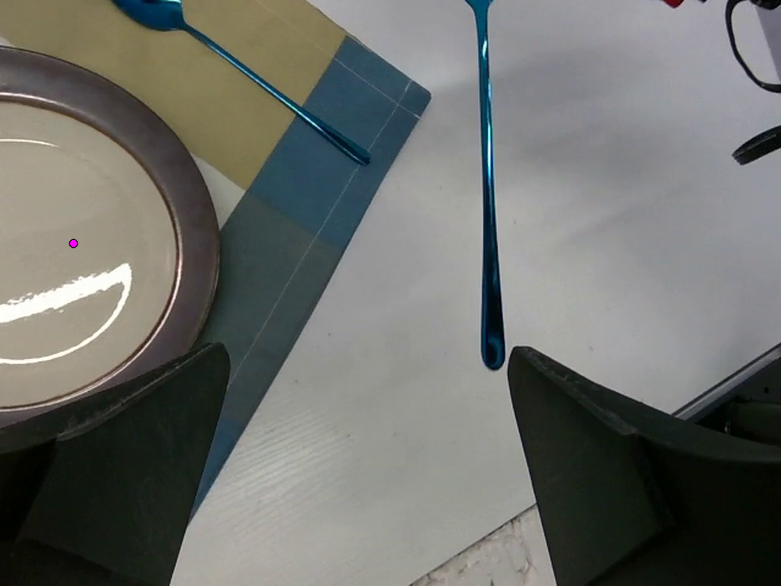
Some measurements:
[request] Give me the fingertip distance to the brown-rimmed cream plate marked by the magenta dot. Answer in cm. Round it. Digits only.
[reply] 23
